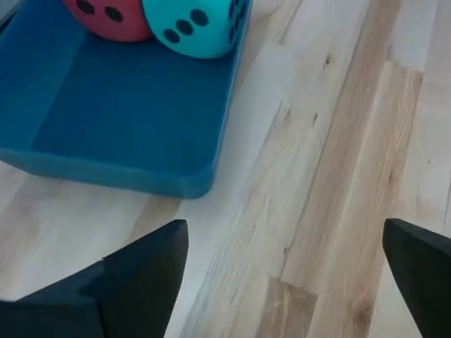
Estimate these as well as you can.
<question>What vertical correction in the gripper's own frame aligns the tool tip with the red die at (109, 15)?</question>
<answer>97 mm up</answer>
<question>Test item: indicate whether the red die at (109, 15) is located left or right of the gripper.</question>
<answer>Left</answer>
